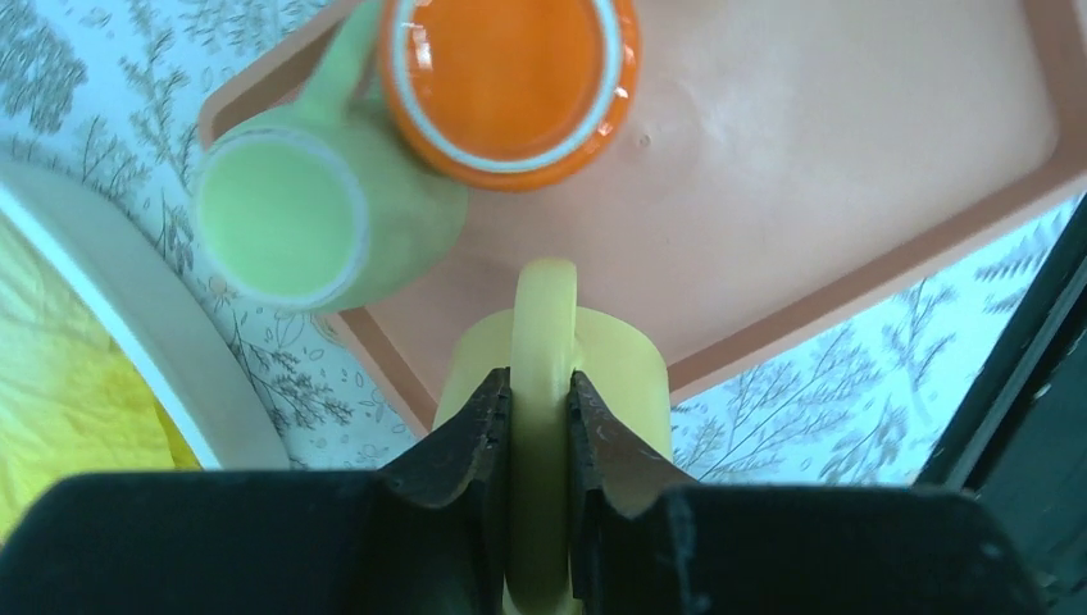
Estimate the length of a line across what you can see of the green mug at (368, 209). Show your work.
True size ≈ 7.2 cm
Endpoints: (273, 109), (426, 270)
Apparent size = √((426 − 273)² + (270 − 109)²) = 222 px
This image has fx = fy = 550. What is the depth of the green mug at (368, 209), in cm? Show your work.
Depth = focal length × true size ÷ apparent size = 550 × 7.2 ÷ 222 = 17.8 cm
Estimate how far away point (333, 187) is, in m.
0.165
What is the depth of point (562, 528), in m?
0.110
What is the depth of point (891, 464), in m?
0.308
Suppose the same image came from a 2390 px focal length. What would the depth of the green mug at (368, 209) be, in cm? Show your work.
Depth = focal length × true size ÷ apparent size = 2390 × 7.2 ÷ 222 = 77.5 cm
